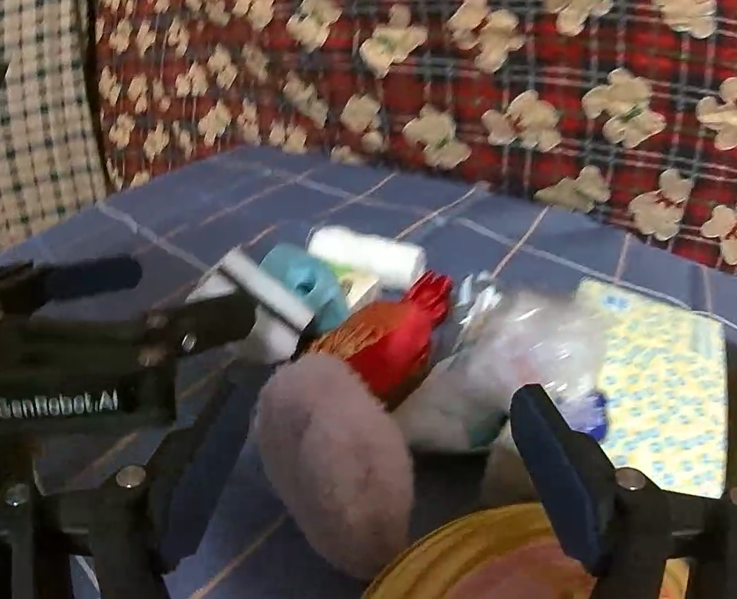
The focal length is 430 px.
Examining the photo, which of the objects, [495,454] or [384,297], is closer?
[495,454]

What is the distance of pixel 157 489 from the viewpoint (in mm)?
68

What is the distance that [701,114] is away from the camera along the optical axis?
0.265 m

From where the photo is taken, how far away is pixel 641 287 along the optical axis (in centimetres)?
30.1

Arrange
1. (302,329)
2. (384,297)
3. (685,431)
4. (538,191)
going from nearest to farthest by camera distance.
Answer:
1. (685,431)
2. (302,329)
3. (384,297)
4. (538,191)

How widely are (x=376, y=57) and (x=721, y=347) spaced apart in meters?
0.417

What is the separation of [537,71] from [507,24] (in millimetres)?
52

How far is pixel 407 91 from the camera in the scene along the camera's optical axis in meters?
0.418

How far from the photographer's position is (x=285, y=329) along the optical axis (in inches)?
8.09

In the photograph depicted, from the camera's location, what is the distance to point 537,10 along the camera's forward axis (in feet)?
0.962

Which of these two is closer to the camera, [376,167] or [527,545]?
[527,545]

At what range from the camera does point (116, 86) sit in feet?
2.373

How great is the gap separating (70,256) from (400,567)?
39.6 cm

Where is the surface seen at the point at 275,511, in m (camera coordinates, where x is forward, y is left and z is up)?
(0.168, 0.041, -0.093)

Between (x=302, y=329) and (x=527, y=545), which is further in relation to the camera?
(x=302, y=329)

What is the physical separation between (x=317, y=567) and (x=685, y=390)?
167 millimetres

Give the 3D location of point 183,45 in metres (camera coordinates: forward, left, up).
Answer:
(0.613, 0.333, 0.446)

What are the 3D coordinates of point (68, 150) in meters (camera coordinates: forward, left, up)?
(0.756, 0.685, 0.326)

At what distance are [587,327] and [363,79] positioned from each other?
394 mm

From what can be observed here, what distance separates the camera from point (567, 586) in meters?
0.091

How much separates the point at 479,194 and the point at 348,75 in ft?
0.666

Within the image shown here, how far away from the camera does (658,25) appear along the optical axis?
24.1 cm

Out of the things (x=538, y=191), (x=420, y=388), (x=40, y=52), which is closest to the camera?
(x=420, y=388)
